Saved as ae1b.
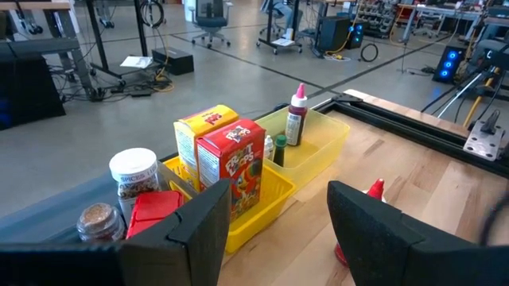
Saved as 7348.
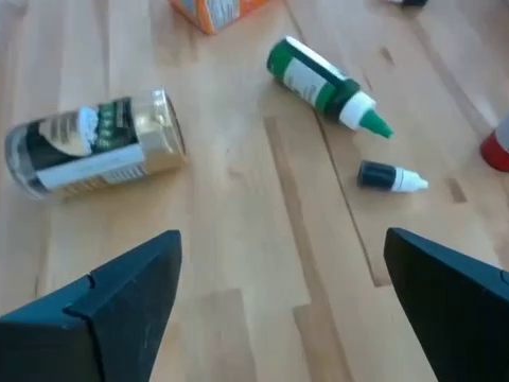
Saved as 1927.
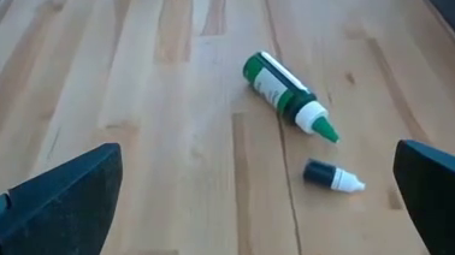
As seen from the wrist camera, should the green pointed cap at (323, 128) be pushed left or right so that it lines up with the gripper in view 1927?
left
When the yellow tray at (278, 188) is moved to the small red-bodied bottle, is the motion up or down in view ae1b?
up
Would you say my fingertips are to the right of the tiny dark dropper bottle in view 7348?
no
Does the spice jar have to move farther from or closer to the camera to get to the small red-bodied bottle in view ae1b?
farther
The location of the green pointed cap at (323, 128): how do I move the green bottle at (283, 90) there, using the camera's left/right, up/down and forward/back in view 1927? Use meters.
right 0.032 meters; down 0.033 meters; back 0.019 meters
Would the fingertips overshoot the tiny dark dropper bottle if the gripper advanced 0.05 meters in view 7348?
no
